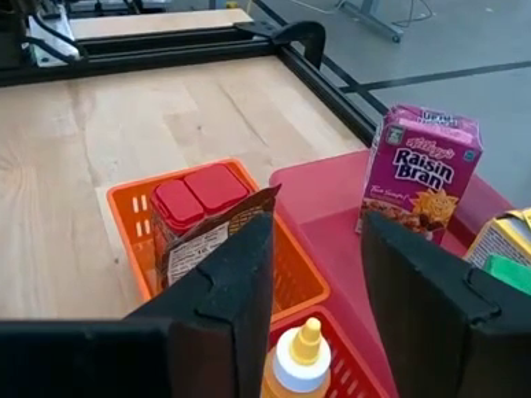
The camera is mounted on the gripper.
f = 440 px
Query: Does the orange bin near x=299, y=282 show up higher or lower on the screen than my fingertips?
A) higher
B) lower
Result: B
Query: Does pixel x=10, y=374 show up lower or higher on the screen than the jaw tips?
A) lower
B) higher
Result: A
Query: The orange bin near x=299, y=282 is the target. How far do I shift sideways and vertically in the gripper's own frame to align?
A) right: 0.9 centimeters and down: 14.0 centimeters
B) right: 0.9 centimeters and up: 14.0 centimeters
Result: A
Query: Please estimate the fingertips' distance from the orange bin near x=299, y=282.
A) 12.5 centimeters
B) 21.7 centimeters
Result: B
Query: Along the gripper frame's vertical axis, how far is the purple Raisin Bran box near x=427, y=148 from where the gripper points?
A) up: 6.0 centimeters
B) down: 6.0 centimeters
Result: B
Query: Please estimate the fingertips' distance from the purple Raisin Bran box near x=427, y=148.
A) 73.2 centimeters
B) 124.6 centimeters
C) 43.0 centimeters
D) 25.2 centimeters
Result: D
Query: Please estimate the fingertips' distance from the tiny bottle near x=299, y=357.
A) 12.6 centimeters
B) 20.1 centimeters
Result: A
